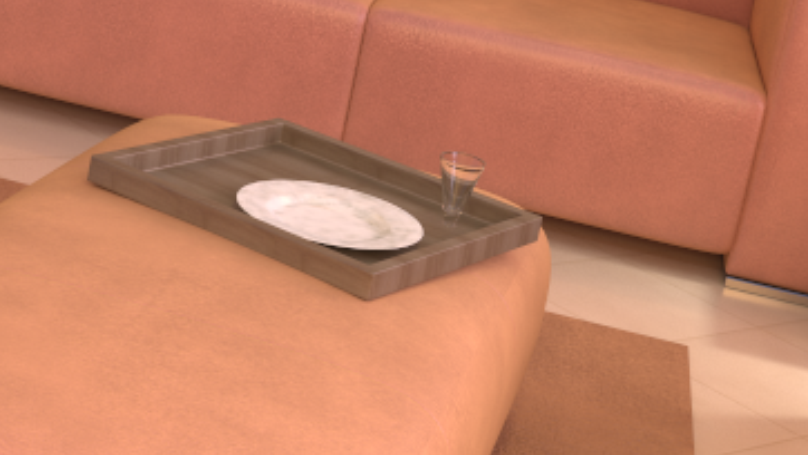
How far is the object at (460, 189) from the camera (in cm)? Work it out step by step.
Opposite edges: (477, 157), (445, 219)
Real span: about 9.2 cm
Span in the image = sqrt((477 - 445)^2 + (219 - 157)^2) = 70 px
Focal length: about 1980 px
Depth = focal length * real span / span in the image = 1980 * 9.2 / 70 = 260.2 cm
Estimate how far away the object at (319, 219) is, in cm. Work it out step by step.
Opposite edges: (236, 198), (423, 231)
Real span: about 24.1 cm
Span in the image = sqrt((423 - 236)^2 + (231 - 198)^2) = 190 px
Depth = focal length * real span / span in the image = 1980 * 24.1 / 190 = 251.1 cm
